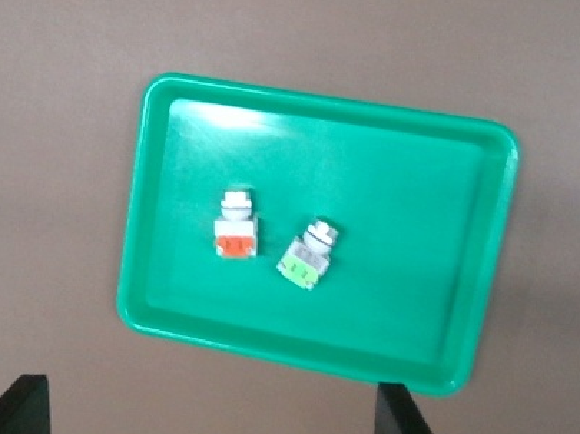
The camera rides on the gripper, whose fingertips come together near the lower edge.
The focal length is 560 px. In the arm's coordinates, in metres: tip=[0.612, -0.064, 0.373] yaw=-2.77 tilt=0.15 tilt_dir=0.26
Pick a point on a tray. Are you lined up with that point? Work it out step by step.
Tray: pixel (444, 314)
Spot straight below the gripper: (292, 243)
Gap right in the picture ≈ 0.140 m
Gap up in the picture ≈ -0.072 m
Picture right, in the arm's axes = (cos(yaw), sin(yaw)) = (cos(-2.77), sin(-2.77)) = (-0.932, -0.363)
Picture up, in the arm's axes = (-sin(yaw), cos(yaw)) = (0.363, -0.932)
Move = gap right * picture right + gap up * picture up = 0.140 * (-0.932, -0.363) + (-0.072) * (0.363, -0.932) = (-0.157, 0.016) m
Goal = tip + move = (0.612, -0.064) + (-0.157, 0.016) = (0.455, -0.048) m
Distance to move = sqrt((-0.157)^2 + 0.016^2) = 0.158 m
Lined up (within 0.02 m)? 0.158 >= 0.02, so no
